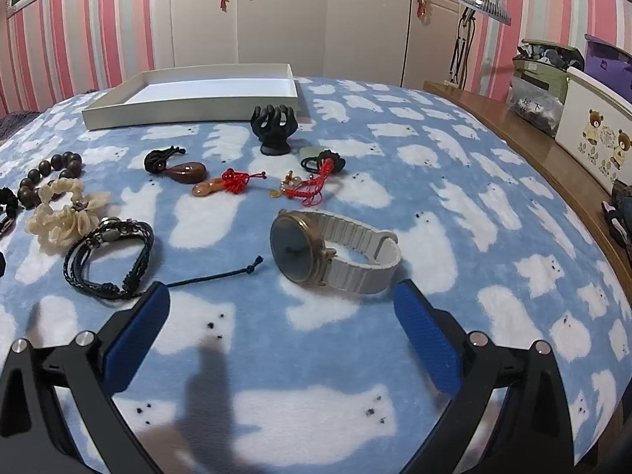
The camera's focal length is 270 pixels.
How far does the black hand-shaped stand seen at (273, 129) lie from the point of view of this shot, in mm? It's about 269 millimetres away.
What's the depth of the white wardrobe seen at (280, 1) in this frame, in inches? 37.7 inches, roughly.
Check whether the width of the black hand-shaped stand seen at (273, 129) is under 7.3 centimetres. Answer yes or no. yes
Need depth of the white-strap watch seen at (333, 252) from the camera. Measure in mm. I'd estimate 139 millimetres.
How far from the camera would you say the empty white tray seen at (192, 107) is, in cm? The camera is 33.0 centimetres from the empty white tray seen at (192, 107).
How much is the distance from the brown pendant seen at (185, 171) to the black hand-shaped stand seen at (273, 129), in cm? I'd say 9.8 centimetres.
